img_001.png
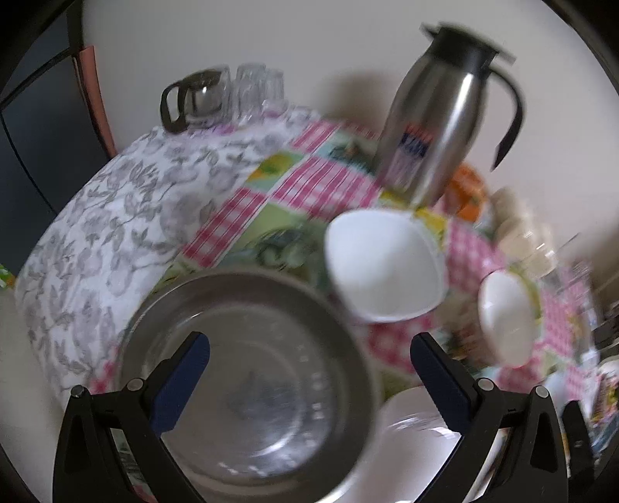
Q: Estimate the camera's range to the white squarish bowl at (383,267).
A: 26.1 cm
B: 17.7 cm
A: A: 26.1 cm
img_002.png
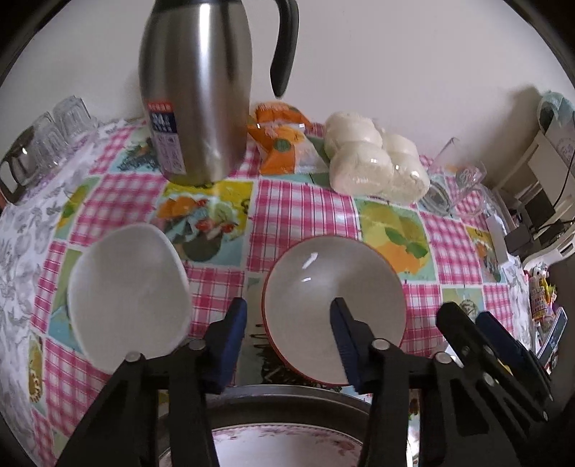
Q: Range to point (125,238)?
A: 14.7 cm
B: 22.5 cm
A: A: 14.7 cm
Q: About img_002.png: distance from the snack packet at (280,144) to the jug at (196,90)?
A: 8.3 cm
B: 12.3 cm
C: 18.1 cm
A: B: 12.3 cm
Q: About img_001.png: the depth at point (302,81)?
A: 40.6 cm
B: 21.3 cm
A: A: 40.6 cm
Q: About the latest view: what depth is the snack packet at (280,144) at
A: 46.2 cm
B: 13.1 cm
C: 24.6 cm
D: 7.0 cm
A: C: 24.6 cm
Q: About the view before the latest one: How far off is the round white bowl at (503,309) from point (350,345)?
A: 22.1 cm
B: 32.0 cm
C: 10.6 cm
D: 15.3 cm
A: A: 22.1 cm
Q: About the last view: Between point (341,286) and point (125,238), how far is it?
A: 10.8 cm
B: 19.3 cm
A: B: 19.3 cm
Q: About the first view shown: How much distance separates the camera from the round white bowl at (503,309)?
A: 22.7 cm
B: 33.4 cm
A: A: 22.7 cm
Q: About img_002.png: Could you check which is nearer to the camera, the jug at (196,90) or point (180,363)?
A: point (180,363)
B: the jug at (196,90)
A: A: point (180,363)
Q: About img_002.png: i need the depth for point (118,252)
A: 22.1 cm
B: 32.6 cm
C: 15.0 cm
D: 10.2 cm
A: C: 15.0 cm
